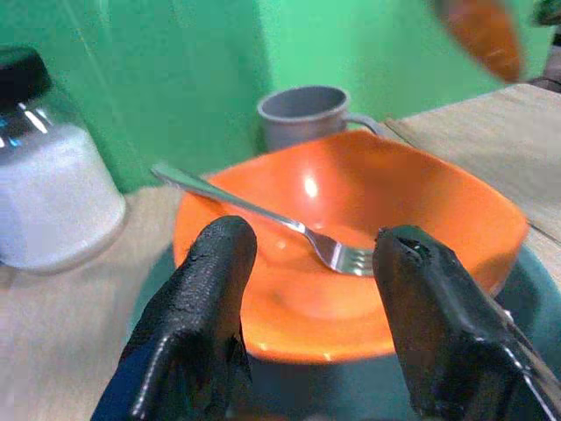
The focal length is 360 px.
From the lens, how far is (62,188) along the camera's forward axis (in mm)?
283

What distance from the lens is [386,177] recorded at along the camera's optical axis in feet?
0.862

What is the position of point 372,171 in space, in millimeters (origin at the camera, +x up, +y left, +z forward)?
(29, -66, 272)

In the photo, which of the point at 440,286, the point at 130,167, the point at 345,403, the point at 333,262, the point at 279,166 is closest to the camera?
the point at 440,286

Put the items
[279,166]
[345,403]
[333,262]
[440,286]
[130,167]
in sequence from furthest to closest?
1. [130,167]
2. [279,166]
3. [333,262]
4. [345,403]
5. [440,286]

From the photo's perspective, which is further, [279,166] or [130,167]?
[130,167]

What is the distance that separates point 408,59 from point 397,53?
1.8cm

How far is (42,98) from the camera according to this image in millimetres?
268

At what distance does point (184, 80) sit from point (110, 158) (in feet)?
0.367

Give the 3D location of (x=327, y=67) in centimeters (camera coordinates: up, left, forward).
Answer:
(15.6, -4.7, 39.4)

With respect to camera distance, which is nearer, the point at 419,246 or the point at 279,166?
the point at 419,246

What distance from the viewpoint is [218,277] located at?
0.229 feet

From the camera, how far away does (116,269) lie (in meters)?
0.303

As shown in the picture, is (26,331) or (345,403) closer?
(345,403)

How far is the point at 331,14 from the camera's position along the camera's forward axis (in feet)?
1.199

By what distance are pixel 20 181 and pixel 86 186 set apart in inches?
1.84

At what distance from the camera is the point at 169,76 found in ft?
1.134

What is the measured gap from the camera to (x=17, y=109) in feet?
0.819

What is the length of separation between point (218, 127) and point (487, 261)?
29.7cm

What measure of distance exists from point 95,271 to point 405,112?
0.394m

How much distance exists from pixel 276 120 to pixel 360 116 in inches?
2.75

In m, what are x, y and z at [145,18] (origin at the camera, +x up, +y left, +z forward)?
(0.167, 0.123, 0.315)

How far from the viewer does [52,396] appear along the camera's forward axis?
22.3 centimetres
